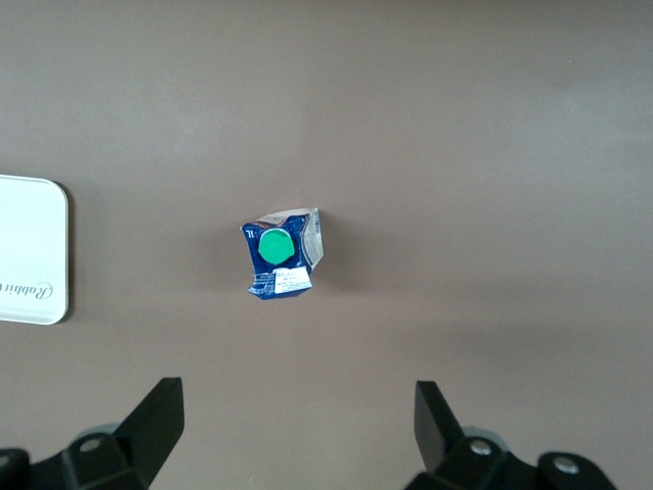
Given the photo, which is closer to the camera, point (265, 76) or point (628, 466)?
point (265, 76)

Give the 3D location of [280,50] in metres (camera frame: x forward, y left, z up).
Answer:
(0.536, 0.067, 0.267)

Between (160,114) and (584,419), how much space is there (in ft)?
2.53

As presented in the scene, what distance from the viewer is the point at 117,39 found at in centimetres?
54.2

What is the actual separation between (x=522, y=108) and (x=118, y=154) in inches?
22.48

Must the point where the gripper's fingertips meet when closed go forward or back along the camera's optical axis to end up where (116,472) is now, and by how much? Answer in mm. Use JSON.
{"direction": "back", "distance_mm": 67}

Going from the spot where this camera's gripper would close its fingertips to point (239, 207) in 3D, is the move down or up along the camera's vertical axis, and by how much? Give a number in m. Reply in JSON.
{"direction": "up", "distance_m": 0.116}

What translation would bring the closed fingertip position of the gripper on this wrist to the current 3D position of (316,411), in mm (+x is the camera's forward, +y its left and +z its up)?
(446, 8, -196)

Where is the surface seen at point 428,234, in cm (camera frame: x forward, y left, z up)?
(56.4, -14.1, 1.8)

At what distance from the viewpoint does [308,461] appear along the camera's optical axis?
623 millimetres

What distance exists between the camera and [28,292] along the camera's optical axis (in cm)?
59.7

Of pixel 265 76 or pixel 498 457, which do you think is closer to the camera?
pixel 498 457

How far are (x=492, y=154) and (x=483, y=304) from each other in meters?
0.21

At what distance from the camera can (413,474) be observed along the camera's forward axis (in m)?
0.62

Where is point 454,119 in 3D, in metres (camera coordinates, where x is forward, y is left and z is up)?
(0.540, -0.172, 0.174)

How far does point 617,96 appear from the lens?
20.76 inches

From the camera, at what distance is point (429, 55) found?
529 millimetres

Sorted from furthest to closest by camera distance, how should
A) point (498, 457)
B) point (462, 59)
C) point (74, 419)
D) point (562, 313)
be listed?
point (74, 419) → point (562, 313) → point (462, 59) → point (498, 457)

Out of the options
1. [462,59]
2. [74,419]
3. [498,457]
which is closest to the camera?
[498,457]

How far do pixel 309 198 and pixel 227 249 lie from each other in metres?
0.14

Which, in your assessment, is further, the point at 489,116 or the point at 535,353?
the point at 535,353

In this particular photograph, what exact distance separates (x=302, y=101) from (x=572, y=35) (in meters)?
0.37

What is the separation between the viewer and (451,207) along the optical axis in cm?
55.7

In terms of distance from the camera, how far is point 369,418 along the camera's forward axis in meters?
0.61

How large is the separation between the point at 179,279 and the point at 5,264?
266 millimetres

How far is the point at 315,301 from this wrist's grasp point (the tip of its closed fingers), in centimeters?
42.2

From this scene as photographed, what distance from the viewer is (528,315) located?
0.57m
